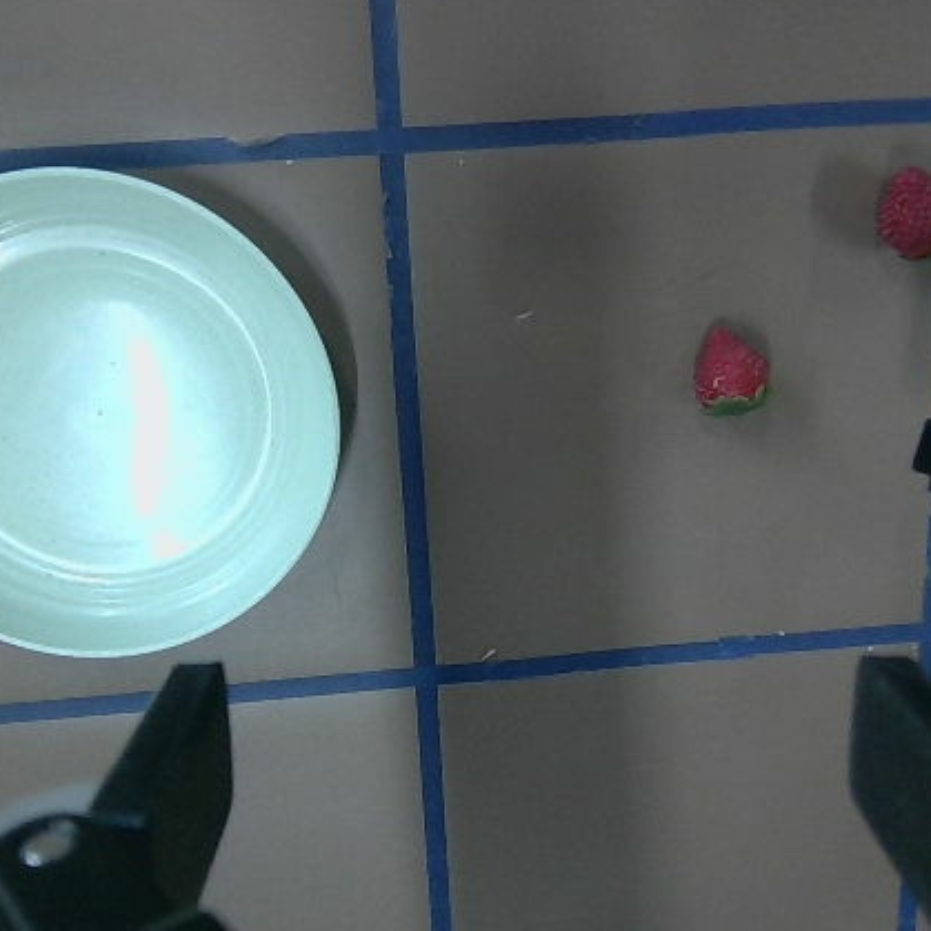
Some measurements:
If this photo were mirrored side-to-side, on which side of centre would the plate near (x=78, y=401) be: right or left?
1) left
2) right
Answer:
2
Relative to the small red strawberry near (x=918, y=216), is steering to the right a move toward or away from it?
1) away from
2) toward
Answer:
2
